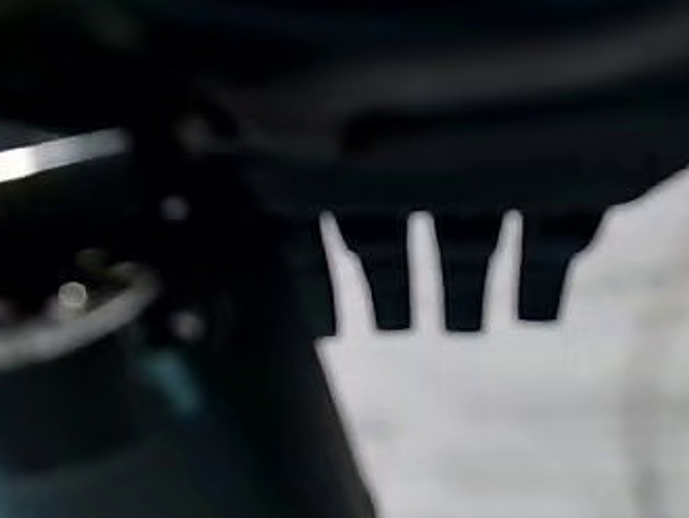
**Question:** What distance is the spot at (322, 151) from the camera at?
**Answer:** 7 centimeters

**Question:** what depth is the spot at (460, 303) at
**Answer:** 14 centimeters

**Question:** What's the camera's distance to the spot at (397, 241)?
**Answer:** 12 centimeters

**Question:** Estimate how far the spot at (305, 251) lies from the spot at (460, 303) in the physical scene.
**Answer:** 4 centimeters

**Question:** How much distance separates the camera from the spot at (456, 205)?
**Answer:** 8 centimeters

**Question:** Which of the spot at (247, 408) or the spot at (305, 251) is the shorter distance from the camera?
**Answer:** The spot at (247, 408)

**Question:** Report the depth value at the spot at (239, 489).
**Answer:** 7 centimeters

